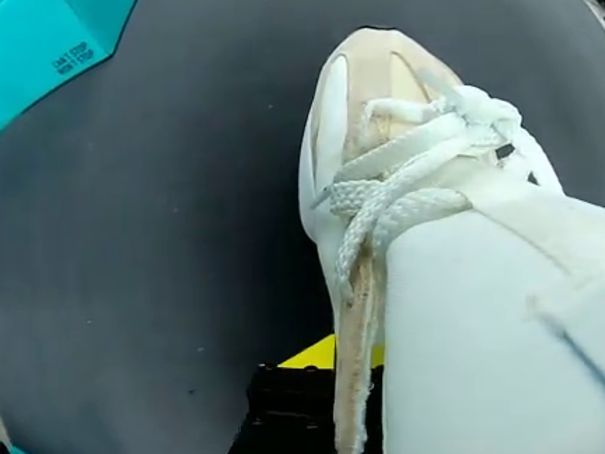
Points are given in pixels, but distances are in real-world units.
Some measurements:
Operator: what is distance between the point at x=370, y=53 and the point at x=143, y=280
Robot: Around 7.3 in.
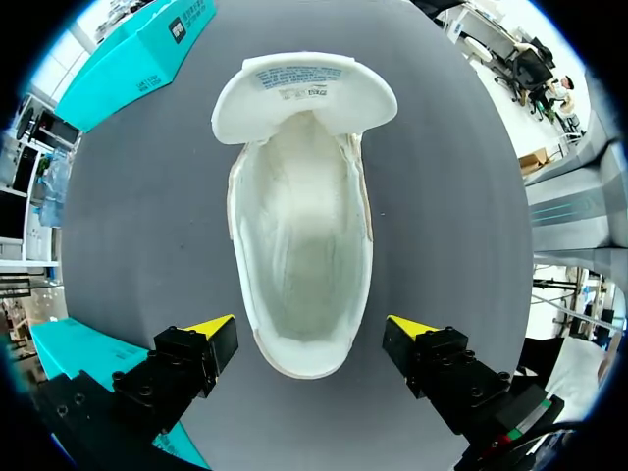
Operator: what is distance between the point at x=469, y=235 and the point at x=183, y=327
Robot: Around 14.9 in.
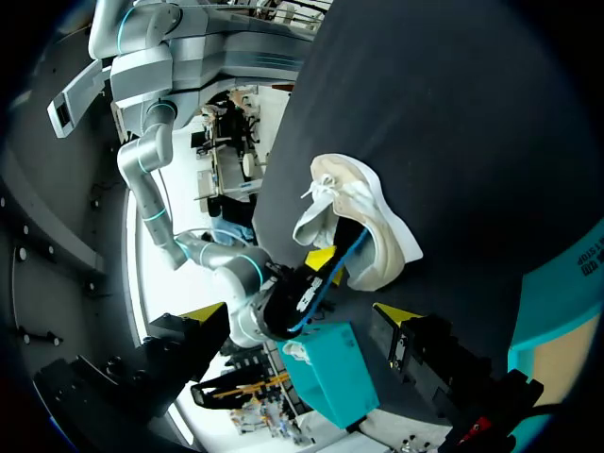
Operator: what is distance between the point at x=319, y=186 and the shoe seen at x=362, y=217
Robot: Around 3.5 in.
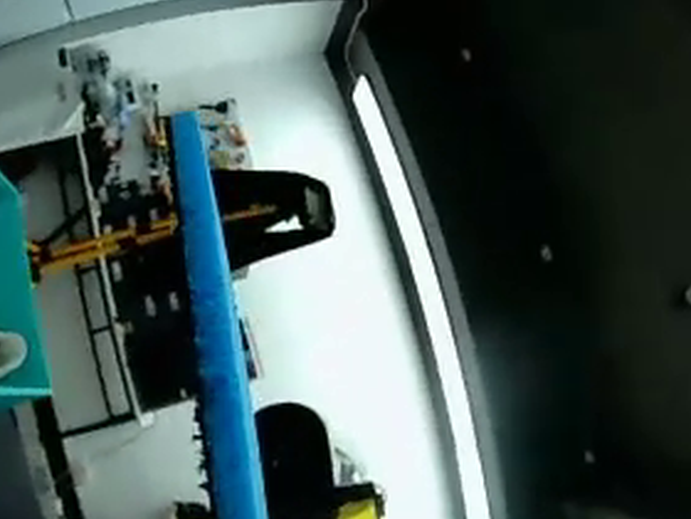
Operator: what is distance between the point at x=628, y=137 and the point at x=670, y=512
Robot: Around 74.4 in.
